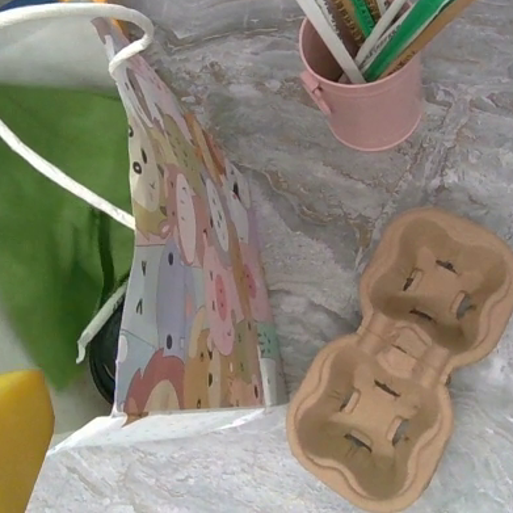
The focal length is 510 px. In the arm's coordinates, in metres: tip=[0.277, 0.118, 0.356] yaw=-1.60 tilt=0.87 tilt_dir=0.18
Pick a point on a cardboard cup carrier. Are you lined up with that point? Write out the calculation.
Cardboard cup carrier: at (408, 362)
Where the gripper would land if it went straight down: (409, 408)
Offset right in the picture ≈ 0.005 m
Offset up in the picture ≈ 0.029 m
Picture right, in the arm's axes = (cos(yaw), sin(yaw)) = (cos(-1.60), sin(-1.60)) = (-0.029, -1.000)
Picture up, in the arm's axes = (-sin(yaw), cos(yaw)) = (1.000, -0.029)
Move = offset right × picture right + offset up × picture up = 0.005 × (-0.029, -1.000) + 0.029 × (1.000, -0.029) = (0.029, -0.006) m
Target = tip + move = (0.277, 0.118) + (0.029, -0.006) = (0.306, 0.112) m
Distance to move = √(0.029² + (-0.006)²) = 0.030 m
Lined up (within 0.02 m)? 0.030 ≥ 0.02, so no
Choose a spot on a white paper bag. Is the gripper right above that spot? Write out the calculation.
White paper bag: at (198, 277)
Where the gripper would land if it went straight down: (409, 408)
Offset right in the picture ≈ -0.090 m
Offset up in the picture ≈ 0.062 m
Picture right, in the arm's axes = (cos(yaw), sin(yaw)) = (cos(-1.60), sin(-1.60)) = (-0.029, -1.000)
Picture up, in the arm's axes = (-sin(yaw), cos(yaw)) = (1.000, -0.029)
Move = offset right × picture right + offset up × picture up = -0.090 × (-0.029, -1.000) + 0.062 × (1.000, -0.029) = (0.065, 0.088) m
Target = tip + move = (0.277, 0.118) + (0.065, 0.088) = (0.342, 0.206) m
Distance to move = √(0.065² + 0.088²) = 0.109 m
Lined up (within 0.02 m)? 0.109 ≥ 0.02, so no
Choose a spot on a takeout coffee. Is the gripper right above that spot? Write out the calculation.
Takeout coffee: at (102, 353)
Where the gripper would land if it went straight down: (409, 408)
Offset right in the picture ≈ -0.188 m
Offset up in the picture ≈ 0.036 m
Picture right, in the arm's axes = (cos(yaw), sin(yaw)) = (cos(-1.60), sin(-1.60)) = (-0.029, -1.000)
Picture up, in the arm's axes = (-sin(yaw), cos(yaw)) = (1.000, -0.029)
Move = offset right × picture right + offset up × picture up = -0.188 × (-0.029, -1.000) + 0.036 × (1.000, -0.029) = (0.041, 0.187) m
Target = tip + move = (0.277, 0.118) + (0.041, 0.187) = (0.318, 0.305) m
Distance to move = √(0.041² + 0.187²) = 0.191 m
Lined up (within 0.02 m)? 0.191 ≥ 0.02, so no
